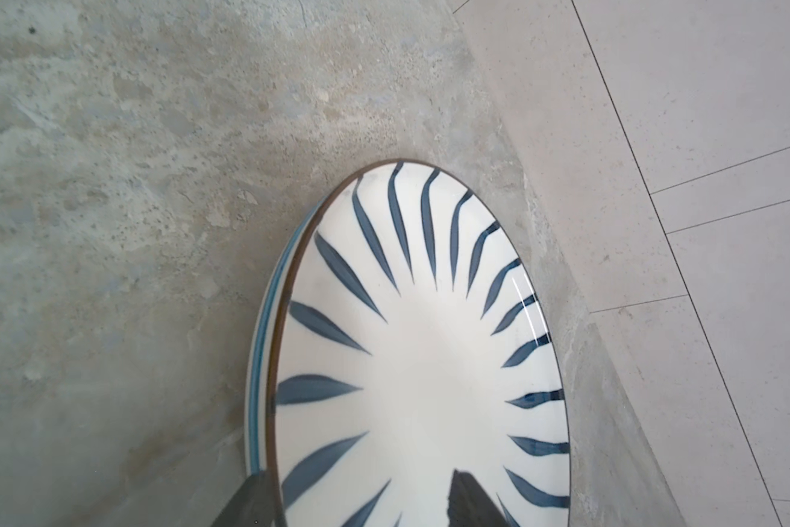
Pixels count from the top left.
Input: To center the gripper on the blue-rimmed plate at (260, 378), go left or right?
a. right
b. left
Output: b
Input: gripper pushed 0.54 in where it points... still short of the blue-rimmed plate at (260, 378)?
a. Yes
b. No
Output: a
